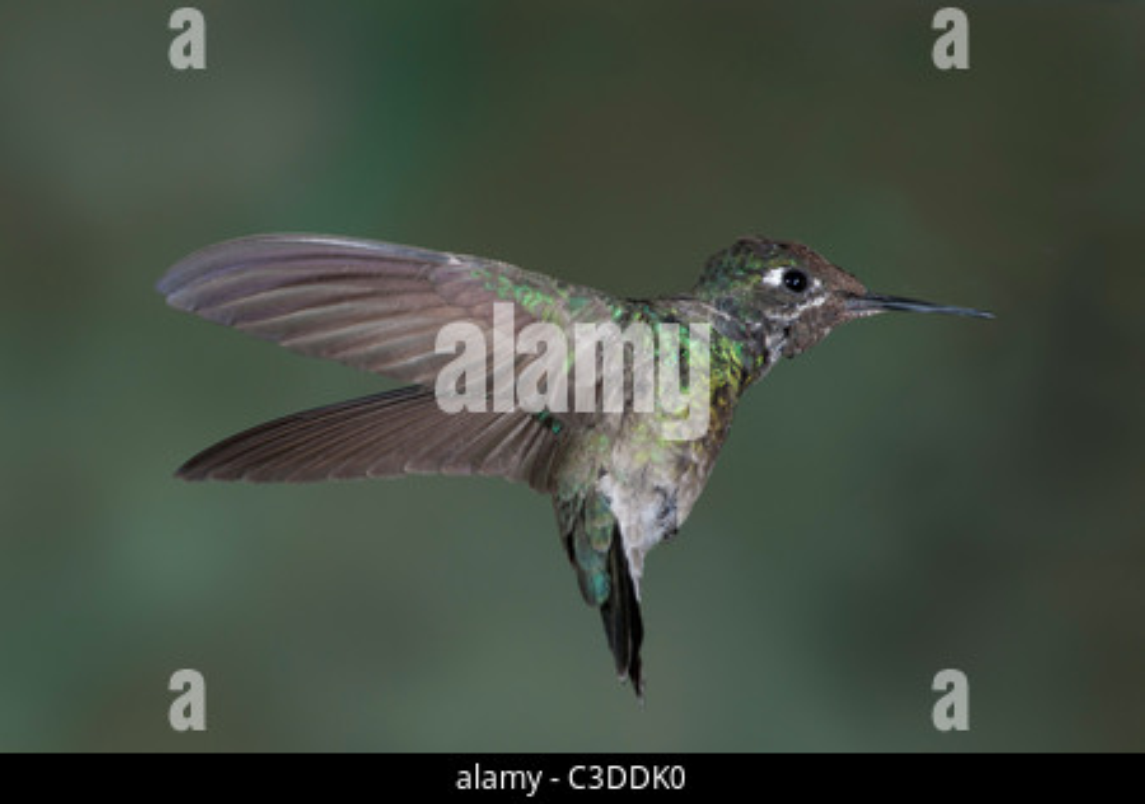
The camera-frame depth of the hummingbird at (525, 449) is 32.5 cm.
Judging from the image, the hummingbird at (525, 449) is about 11.5 cm long.
